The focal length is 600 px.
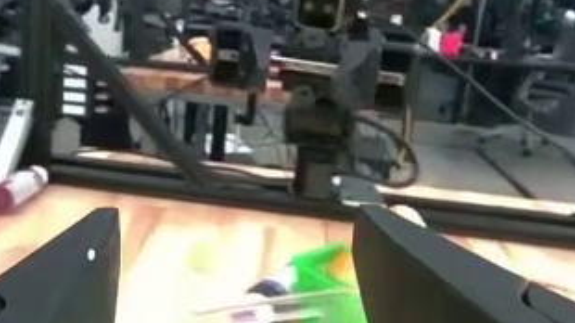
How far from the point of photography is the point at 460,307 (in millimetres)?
76

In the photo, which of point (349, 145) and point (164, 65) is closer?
point (349, 145)

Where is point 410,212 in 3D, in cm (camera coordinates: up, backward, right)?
(-6.0, -75.9, 14.3)

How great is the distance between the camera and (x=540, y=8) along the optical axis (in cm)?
436.1

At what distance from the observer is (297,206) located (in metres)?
0.748

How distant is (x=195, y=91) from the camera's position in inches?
68.67

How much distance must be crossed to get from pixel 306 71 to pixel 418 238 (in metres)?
0.477

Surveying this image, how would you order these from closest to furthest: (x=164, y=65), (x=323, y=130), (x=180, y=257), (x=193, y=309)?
(x=193, y=309), (x=180, y=257), (x=323, y=130), (x=164, y=65)

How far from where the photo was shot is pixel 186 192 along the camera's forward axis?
75.1 centimetres

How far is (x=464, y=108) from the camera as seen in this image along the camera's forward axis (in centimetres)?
469.9

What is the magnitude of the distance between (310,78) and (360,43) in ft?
0.182

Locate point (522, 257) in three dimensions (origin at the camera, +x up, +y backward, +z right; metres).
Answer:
(-0.104, -0.713, 0.252)

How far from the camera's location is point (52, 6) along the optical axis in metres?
0.693

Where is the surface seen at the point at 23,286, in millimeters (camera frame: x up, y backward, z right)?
(-16, -71, -33)

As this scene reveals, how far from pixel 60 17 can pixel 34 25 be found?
1.30 inches

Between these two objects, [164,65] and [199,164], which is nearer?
[199,164]

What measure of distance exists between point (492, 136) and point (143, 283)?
14.871 ft

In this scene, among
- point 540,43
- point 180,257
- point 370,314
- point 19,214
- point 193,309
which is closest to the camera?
point 370,314

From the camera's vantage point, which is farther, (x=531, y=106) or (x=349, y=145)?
(x=531, y=106)

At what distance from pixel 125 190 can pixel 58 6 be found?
0.795ft

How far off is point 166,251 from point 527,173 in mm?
3781

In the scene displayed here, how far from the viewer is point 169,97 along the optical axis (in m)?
1.765

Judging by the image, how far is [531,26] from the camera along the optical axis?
4372 millimetres
